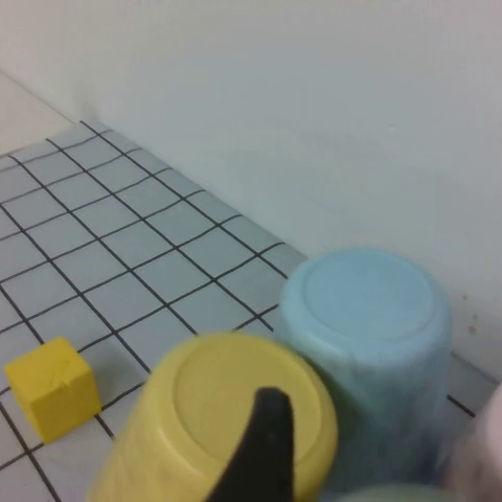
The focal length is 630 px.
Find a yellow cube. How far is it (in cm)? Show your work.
Pixel: (52, 384)
Edge pixels: (33, 350), (77, 425)
Apparent size = √((77 − 33)² + (425 − 350)²) = 87 px
True size ≈ 4.7 cm
Distance = focal length × true size ÷ apparent size = 630 × 4.7 ÷ 87 = 34.0 cm
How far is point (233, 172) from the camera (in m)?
0.47
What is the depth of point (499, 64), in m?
0.26
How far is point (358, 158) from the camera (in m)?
0.35
